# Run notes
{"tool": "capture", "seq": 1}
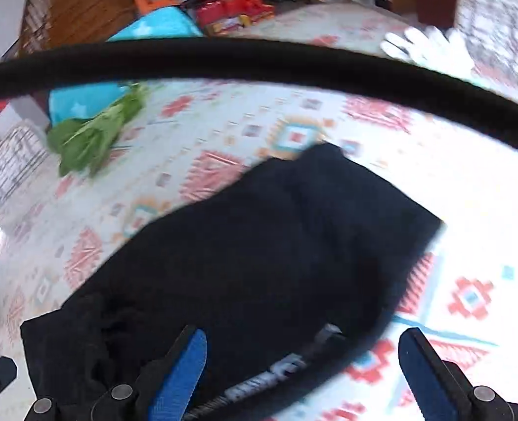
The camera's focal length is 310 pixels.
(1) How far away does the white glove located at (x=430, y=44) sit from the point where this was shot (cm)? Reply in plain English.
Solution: I'd say 33.7 cm.
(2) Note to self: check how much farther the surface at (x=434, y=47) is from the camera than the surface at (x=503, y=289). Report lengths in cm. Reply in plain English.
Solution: About 17.3 cm further away.
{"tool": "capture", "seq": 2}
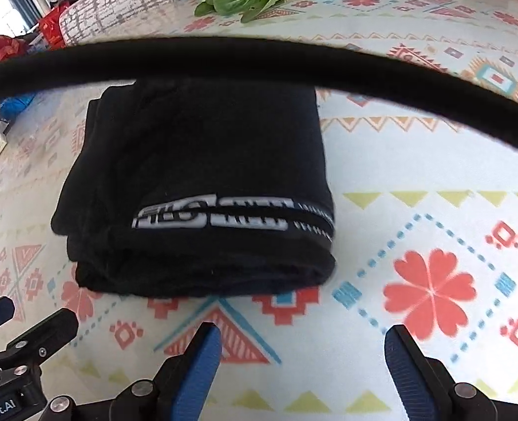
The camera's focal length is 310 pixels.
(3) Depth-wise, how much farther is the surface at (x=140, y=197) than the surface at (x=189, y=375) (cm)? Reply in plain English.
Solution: The surface at (x=140, y=197) is 7.2 cm farther back.
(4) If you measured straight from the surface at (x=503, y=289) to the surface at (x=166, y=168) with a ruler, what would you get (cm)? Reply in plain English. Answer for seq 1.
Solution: It comes to 37.5 cm.
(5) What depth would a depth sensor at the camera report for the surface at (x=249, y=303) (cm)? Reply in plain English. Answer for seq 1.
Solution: Maybe 20.2 cm.
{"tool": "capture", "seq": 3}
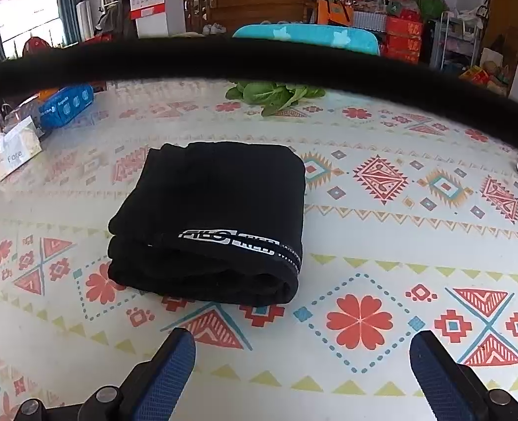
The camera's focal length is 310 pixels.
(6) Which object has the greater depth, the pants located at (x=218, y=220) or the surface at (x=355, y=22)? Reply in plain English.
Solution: The surface at (x=355, y=22).
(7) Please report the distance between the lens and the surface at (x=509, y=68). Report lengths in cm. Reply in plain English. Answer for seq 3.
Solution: Somewhere near 224.5 cm.
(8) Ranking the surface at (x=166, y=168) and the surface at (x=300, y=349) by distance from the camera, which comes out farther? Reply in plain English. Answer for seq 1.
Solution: The surface at (x=166, y=168) is farther.
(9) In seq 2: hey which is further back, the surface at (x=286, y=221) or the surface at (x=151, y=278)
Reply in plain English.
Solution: the surface at (x=151, y=278)
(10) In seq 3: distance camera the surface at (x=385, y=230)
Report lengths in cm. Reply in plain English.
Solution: The surface at (x=385, y=230) sits about 29.7 cm away.
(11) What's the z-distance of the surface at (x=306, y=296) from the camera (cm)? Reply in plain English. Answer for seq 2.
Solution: It's roughly 16.0 cm from the lens.
